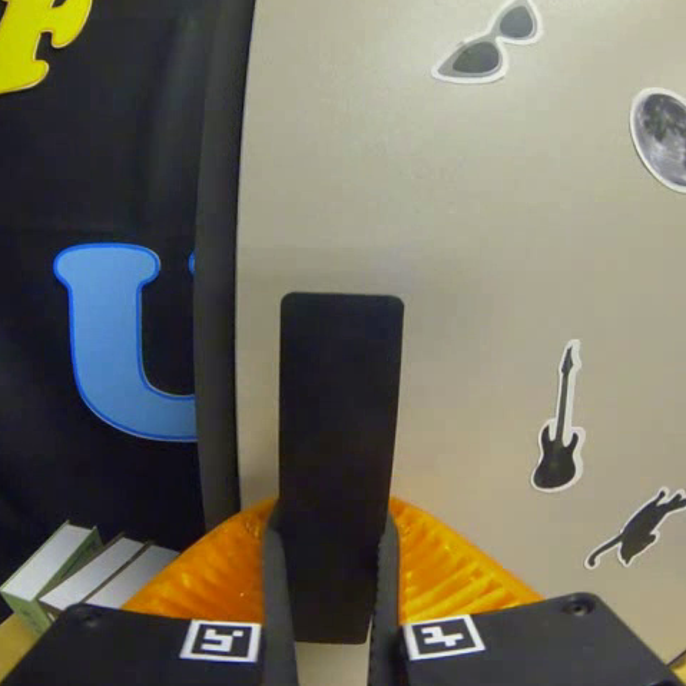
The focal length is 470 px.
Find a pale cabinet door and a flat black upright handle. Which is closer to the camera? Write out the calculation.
Pale cabinet door: pixel (549, 239), depth ≈ 13.7 cm
Flat black upright handle: pixel (341, 411), depth ≈ 10.9 cm
Comparison: 10.9 < 13.7
Closer: flat black upright handle
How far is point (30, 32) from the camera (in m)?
0.56
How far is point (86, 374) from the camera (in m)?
0.57
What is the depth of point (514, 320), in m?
0.14
